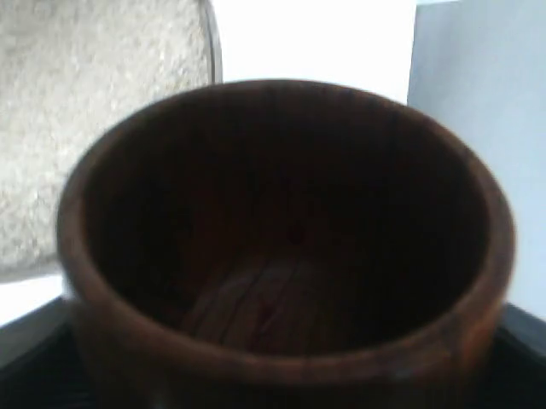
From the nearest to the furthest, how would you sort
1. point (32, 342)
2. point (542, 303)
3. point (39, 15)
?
point (32, 342)
point (39, 15)
point (542, 303)

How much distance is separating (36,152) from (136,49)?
3.06 inches

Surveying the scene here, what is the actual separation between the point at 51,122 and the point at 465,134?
0.465 meters

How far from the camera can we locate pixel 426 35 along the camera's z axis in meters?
0.550

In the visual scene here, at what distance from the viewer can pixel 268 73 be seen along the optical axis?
1.130ft

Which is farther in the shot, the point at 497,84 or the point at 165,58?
the point at 497,84

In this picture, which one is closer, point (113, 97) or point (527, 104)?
point (113, 97)

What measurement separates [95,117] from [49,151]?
3.0 centimetres

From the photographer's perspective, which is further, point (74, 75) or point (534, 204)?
point (534, 204)

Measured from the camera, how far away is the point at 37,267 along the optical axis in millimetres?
235

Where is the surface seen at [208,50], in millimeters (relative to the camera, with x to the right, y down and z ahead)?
(-40, -87, 267)

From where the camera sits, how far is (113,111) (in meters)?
0.236

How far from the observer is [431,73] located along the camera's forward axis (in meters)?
0.549

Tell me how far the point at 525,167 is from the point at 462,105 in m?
0.104

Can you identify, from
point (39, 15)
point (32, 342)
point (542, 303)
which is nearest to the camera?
point (32, 342)

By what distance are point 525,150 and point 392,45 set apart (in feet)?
0.621

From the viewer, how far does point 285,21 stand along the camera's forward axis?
35.0cm

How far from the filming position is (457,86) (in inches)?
20.69

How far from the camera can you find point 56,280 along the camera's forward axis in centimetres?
24.5

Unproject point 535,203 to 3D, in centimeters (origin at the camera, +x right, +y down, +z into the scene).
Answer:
(29.2, 1.7, 47.0)

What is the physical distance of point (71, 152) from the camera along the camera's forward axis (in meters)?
0.229

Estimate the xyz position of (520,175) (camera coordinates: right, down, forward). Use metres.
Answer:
(0.281, -0.013, 0.480)
